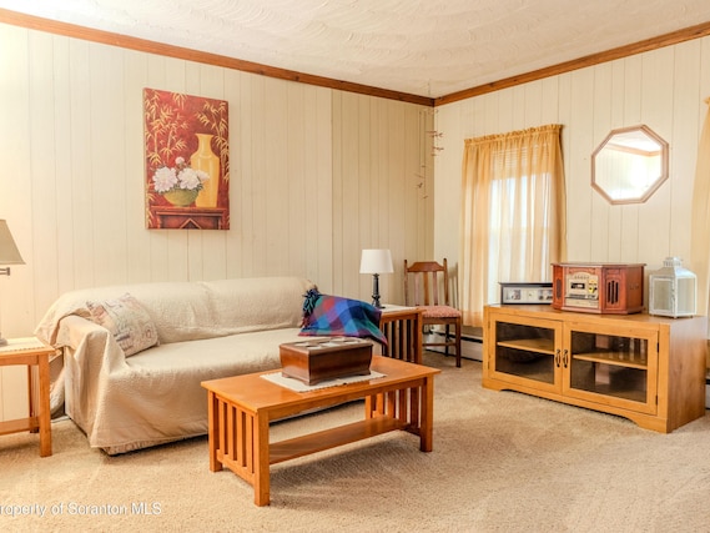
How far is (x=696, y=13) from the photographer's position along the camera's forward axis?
11.3ft

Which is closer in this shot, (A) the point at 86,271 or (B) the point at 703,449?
(B) the point at 703,449

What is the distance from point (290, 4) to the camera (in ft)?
10.5

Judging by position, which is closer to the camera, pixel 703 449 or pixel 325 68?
pixel 703 449

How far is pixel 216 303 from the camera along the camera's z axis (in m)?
3.84

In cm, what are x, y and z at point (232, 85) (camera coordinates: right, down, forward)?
(-91, -134, 416)

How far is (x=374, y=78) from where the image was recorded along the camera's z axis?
474cm

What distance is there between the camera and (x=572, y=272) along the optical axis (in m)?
3.82

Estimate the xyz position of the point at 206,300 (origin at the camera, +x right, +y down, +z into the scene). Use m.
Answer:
(-1.01, 0.23, 3.79)

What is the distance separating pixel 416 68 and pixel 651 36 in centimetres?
163

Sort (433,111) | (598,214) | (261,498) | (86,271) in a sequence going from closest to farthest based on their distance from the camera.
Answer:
1. (261,498)
2. (86,271)
3. (598,214)
4. (433,111)

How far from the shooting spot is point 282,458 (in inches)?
96.5

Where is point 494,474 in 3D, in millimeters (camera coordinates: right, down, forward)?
(641, 957, 2611)

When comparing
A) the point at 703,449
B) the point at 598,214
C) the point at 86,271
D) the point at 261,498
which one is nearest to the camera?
the point at 261,498

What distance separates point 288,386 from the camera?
2520mm

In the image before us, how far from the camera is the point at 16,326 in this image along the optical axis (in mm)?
3345

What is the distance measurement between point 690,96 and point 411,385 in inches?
106

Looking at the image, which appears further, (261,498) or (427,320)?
(427,320)

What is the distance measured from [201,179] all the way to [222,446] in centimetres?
206

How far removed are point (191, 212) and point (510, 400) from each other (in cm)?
256

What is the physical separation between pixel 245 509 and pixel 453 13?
290 cm

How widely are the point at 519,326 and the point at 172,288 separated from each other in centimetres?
239

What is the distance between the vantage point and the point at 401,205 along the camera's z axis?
5.26 meters
